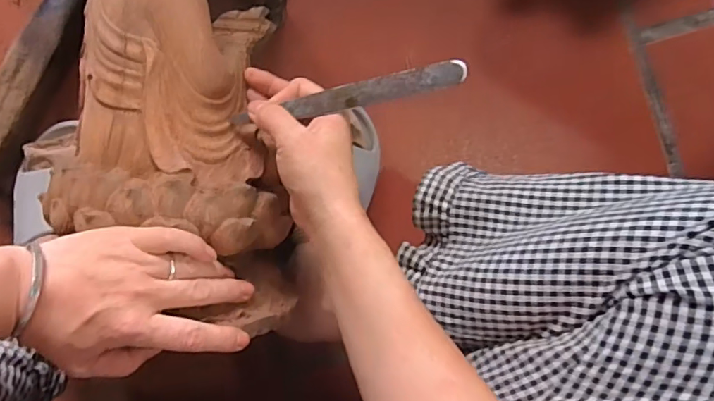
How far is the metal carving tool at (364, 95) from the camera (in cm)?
37.9
